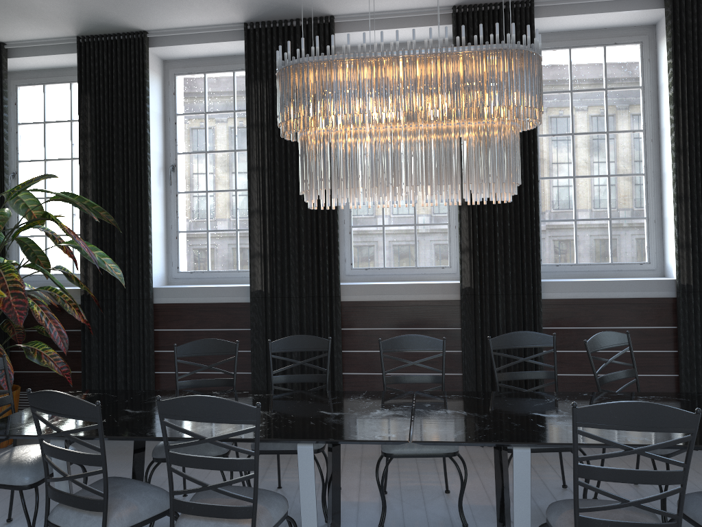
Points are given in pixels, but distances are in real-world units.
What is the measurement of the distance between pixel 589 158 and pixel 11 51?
4.94m

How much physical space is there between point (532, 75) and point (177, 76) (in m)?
3.63

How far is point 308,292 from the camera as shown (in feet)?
15.6

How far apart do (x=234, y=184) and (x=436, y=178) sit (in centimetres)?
290

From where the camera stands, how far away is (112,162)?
498 cm

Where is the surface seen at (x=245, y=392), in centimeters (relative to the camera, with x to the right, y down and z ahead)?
(-59, 86, 340)

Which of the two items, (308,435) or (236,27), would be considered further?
(236,27)

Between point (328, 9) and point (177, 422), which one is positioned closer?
point (177, 422)

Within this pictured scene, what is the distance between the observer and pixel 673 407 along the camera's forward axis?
198 centimetres

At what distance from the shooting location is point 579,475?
2.08 metres

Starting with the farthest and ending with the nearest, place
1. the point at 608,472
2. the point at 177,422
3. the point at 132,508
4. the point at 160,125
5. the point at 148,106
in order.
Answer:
the point at 160,125 → the point at 148,106 → the point at 177,422 → the point at 132,508 → the point at 608,472

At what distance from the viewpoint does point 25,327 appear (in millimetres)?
5158

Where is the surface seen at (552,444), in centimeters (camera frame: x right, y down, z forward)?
(79, 81, 239)

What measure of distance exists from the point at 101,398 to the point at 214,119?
2771 millimetres

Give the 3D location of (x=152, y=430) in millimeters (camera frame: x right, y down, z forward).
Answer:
(-880, 848, 2693)

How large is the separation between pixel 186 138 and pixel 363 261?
1.91 m

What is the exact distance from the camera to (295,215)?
4.75m

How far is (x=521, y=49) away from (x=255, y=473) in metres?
2.07

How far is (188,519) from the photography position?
7.70 feet

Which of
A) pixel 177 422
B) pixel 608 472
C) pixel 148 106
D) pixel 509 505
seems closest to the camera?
pixel 608 472

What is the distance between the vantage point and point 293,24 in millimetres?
4777

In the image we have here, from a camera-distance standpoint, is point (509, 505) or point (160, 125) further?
point (160, 125)

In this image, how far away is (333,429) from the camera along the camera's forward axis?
2648 mm
